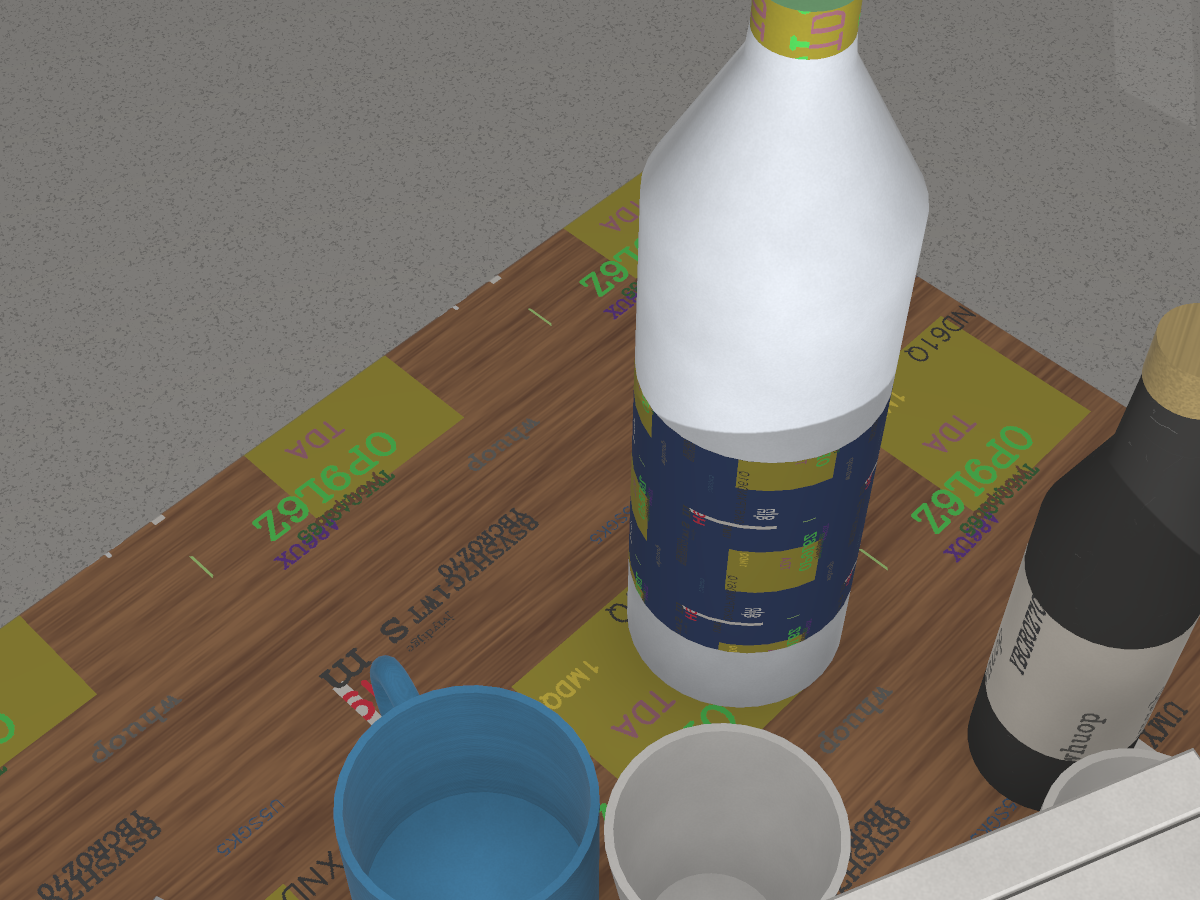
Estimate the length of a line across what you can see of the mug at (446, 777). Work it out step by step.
Actual span ≈ 8.6 cm
Opposite edges: (339, 777), (596, 777)
Apparent span = 596 − 339 = 257 px
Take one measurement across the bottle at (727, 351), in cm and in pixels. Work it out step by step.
Actual span ≈ 8.4 cm
Opposite edges: (635, 348), (898, 357)
Apparent span = √((898 − 635)² + (357 − 348)²) = 263 px
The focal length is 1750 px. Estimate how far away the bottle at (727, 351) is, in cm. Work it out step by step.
Distance = focal length × actual span / apparent span = 1750 × 8.4 / 263 = 55.9 cm
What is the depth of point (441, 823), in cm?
65.2
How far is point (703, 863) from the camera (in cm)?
63.5
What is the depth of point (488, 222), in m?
1.769
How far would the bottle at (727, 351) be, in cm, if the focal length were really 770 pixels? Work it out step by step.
Distance = focal length × actual span / apparent span = 770 × 8.4 / 263 = 24.6 cm
